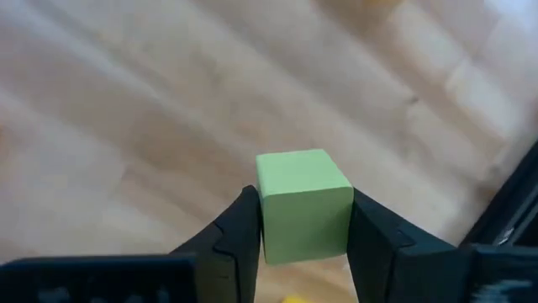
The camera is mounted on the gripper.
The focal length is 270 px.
What's the minimum gripper opening that fits around the yellow-green block @ (303, 204) in centimetres? Just the number. Answer: 3.0
depth of the yellow-green block @ (303, 204)
I need it in centimetres. Just the number. Answer: 8.5
